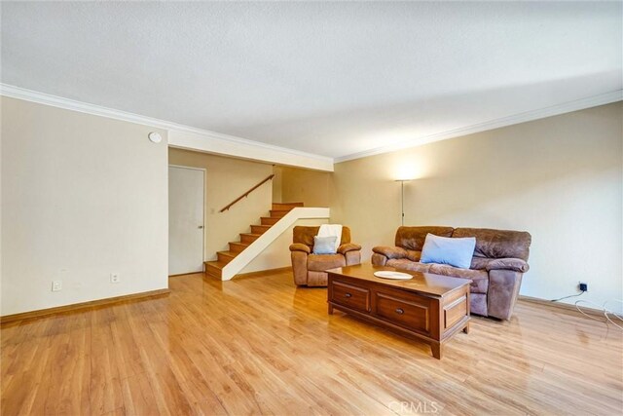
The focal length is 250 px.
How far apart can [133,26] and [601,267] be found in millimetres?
4902

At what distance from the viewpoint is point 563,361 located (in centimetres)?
186

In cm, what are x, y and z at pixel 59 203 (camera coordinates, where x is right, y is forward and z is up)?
(-282, 282, 5)

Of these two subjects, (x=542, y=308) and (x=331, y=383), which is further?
(x=542, y=308)

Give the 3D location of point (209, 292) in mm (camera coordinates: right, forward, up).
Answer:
(-1449, 3588, -1206)

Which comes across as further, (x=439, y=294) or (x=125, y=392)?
(x=439, y=294)

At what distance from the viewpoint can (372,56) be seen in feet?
6.71

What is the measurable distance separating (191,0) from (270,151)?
3.13 m

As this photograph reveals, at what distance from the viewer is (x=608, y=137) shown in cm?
274

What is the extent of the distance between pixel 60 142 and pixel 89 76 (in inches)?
39.9

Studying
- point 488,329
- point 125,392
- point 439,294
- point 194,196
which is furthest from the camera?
point 194,196

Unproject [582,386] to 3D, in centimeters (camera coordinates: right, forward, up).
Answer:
(173, 161, -114)

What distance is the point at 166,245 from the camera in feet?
11.6

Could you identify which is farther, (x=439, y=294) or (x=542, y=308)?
(x=542, y=308)

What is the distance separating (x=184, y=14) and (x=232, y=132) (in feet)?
7.69

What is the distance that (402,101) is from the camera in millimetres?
2881

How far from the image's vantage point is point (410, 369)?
179 cm

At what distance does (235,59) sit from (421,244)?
332 centimetres

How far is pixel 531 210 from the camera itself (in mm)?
3193

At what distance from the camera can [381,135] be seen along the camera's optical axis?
4137mm

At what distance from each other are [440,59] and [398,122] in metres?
1.45

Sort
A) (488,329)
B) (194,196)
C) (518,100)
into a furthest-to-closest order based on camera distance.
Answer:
(194,196) → (518,100) → (488,329)

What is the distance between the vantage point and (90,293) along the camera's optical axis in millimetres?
2986
